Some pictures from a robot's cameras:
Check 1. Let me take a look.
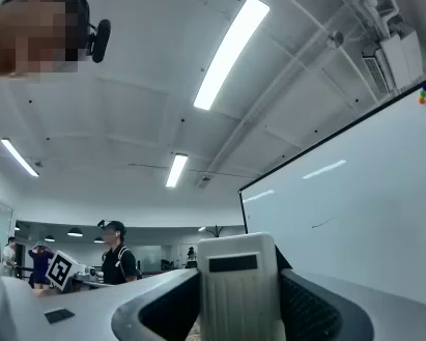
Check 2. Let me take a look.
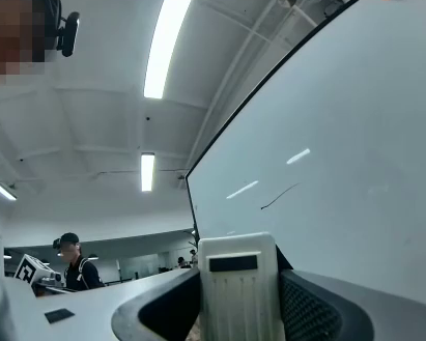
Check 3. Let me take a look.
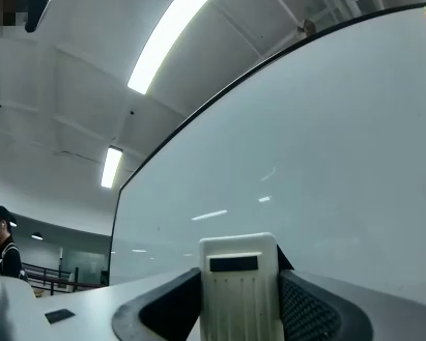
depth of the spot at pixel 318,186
131mm
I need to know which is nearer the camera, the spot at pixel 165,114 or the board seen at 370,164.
the board seen at 370,164
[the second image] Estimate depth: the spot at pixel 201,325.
71mm
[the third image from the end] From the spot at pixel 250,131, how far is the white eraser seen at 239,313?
3227mm
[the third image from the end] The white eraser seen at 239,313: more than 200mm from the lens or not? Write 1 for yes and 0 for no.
0
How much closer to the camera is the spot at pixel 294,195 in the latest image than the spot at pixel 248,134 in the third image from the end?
3004mm
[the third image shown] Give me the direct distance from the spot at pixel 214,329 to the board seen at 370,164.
184mm
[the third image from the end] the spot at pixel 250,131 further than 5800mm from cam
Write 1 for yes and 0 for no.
0
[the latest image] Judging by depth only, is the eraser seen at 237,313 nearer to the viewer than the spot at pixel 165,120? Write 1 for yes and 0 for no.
1
